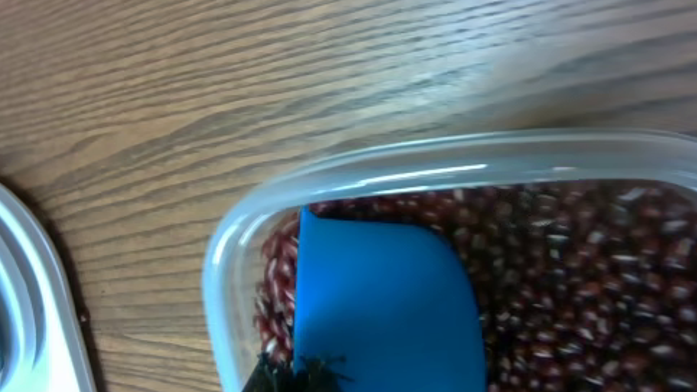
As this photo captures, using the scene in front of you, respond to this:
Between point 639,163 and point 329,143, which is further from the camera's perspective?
point 329,143

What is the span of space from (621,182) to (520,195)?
26 mm

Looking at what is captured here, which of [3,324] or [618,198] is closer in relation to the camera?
[618,198]

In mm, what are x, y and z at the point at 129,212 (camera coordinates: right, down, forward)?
(-120, 9, 246)

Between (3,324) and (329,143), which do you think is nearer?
(329,143)

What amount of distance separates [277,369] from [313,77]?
0.465 feet

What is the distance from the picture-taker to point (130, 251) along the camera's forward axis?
252 millimetres

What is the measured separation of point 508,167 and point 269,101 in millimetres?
121

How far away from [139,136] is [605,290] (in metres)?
0.212

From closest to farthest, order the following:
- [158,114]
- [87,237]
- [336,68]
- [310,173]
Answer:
1. [310,173]
2. [336,68]
3. [158,114]
4. [87,237]

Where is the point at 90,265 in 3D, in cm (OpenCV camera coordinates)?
(-15.4, 4.2, 26.4)

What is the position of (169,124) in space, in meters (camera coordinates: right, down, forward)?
(-0.089, -0.035, 0.225)

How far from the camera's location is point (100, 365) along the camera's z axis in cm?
28.1

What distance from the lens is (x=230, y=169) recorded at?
22.1 cm

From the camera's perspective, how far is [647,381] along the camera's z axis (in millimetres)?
145

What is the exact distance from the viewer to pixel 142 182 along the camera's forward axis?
0.239m

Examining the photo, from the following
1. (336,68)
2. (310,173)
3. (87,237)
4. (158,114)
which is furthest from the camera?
(87,237)

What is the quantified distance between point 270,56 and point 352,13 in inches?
1.57

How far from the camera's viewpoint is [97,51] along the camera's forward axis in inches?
9.02

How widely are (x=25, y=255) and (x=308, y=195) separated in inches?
8.20

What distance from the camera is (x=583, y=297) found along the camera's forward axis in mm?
150

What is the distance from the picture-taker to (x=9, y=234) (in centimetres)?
24.5

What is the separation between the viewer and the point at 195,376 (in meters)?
0.257
